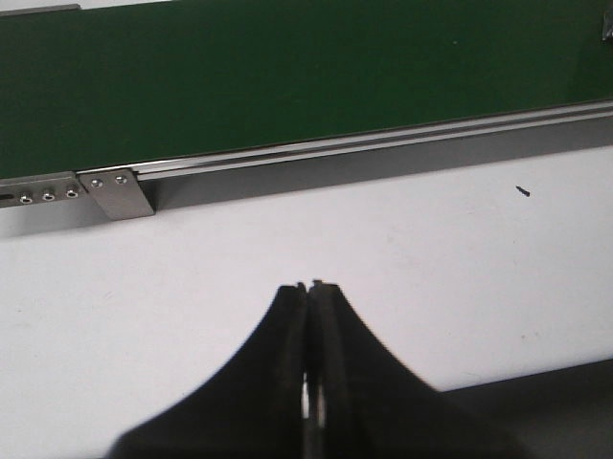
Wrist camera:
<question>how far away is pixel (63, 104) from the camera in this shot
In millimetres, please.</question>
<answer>334 mm, roughly.</answer>
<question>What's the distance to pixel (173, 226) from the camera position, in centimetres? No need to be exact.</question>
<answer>Depth: 37 cm.</answer>
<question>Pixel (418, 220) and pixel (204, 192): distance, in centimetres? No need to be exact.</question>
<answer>My estimate is 18 cm.</answer>
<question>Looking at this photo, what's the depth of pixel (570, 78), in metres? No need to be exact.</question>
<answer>Roughly 0.37 m.</answer>
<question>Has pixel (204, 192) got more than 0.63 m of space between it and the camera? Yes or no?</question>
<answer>No</answer>
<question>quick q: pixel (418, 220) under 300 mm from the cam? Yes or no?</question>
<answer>No</answer>
